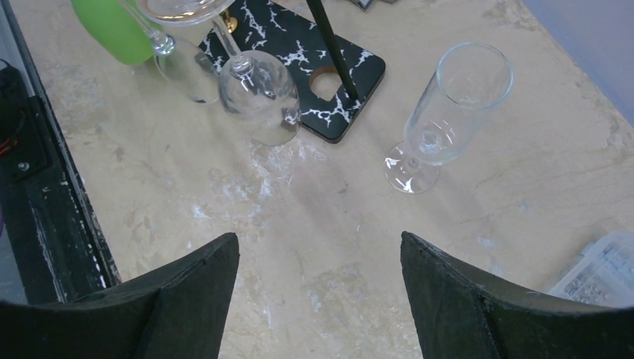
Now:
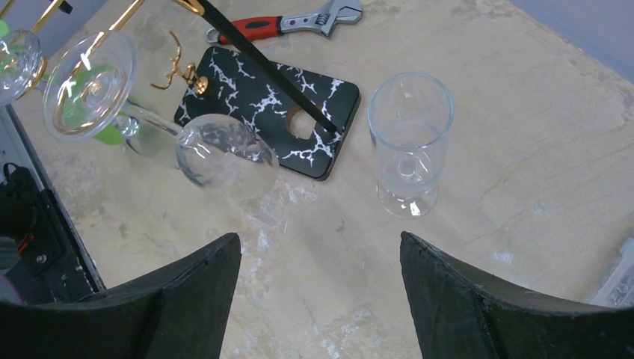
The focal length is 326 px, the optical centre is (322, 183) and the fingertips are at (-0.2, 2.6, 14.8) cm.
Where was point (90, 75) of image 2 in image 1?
out of view
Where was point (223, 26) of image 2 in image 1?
out of view
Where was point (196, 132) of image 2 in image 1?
[250, 62]
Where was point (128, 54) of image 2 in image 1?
out of view
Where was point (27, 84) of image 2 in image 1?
out of view
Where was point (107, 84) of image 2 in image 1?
out of view
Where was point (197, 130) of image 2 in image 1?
[251, 61]
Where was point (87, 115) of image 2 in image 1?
[184, 4]
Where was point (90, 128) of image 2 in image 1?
[183, 19]
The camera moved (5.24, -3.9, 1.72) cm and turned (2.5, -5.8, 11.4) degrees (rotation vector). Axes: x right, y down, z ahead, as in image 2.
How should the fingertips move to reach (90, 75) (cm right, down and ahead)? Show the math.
Match in image 1: out of view, so can't triangulate
Estimated depth: about 18.3 cm
Right of the camera: about -13.2 cm
Down from the camera: about -6.2 cm
From the fingertips = (right, down, depth) - fingertips = (-13.2, -6.2, 18.3) - (-0.2, 2.6, 14.8) = (-13.0, -8.8, 3.5) cm
If I closed now, would that point be between the fingertips? no
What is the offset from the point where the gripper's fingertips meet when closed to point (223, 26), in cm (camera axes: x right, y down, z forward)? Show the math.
Match in image 1: out of view, so can't triangulate
Estimated depth: about 25.6 cm
Right of the camera: about -7.9 cm
Down from the camera: about -12.5 cm
From the fingertips = (right, down, depth) - fingertips = (-7.9, -12.5, 25.6) - (-0.2, 2.6, 14.8) = (-7.7, -15.1, 10.8) cm
If I closed now, would that point be between the fingertips? no
